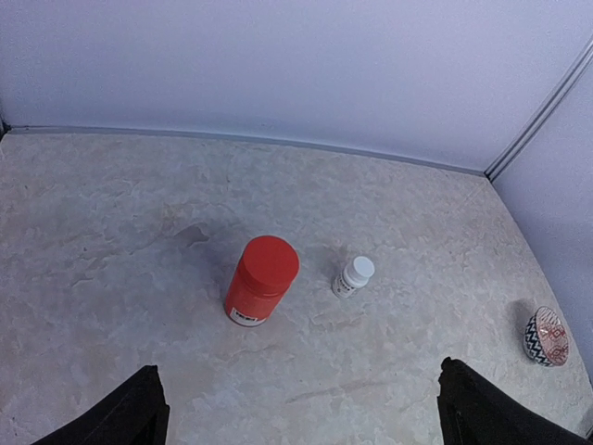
- Find the true width of the red bottle seen at (262,292). Answer in millimeters. A rough figure will do. Leave out the unit.
= 51
- What is the true 3D distance from the red bottle seen at (262,292) to the small bottle seen at (353,275)? Answer in millimeters. A rough figure will do. Leave out the unit.
= 139
- Which is more close to camera, the red bottle seen at (262,292) or the small bottle seen at (353,275)?
= red bottle
